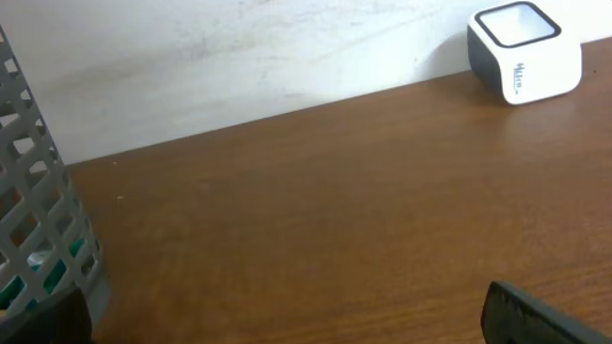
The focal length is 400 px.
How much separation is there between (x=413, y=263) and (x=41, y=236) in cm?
27.9

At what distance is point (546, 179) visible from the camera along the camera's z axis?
0.370 m

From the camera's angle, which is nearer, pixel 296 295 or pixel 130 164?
pixel 296 295

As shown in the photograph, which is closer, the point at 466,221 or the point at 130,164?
the point at 466,221

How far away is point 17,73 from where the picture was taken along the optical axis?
26.7 centimetres

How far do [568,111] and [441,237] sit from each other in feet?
0.802

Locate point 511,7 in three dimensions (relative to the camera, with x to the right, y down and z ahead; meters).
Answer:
(0.266, -0.213, 0.521)

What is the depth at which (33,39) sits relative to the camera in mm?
575

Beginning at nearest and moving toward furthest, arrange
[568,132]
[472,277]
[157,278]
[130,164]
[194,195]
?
1. [472,277]
2. [157,278]
3. [568,132]
4. [194,195]
5. [130,164]

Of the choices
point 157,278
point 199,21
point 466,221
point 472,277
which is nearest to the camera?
point 472,277

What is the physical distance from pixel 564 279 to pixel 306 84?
43.0cm

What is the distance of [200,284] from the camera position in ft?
1.177

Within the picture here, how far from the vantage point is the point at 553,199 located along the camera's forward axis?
13.69 inches

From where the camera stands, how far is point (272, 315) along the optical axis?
313 millimetres

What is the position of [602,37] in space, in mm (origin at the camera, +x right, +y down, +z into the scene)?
(415, -189, 569)

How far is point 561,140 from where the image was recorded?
0.413 meters

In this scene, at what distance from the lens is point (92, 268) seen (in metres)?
0.331

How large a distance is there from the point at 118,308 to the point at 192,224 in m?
0.118

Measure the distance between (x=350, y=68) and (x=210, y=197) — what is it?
286 mm

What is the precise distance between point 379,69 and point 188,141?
1.044 ft

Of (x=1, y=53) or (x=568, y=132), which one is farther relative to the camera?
(x=568, y=132)

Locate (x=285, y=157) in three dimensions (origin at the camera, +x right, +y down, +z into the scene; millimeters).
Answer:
(-27, -18, 517)

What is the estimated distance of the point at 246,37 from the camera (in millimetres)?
575
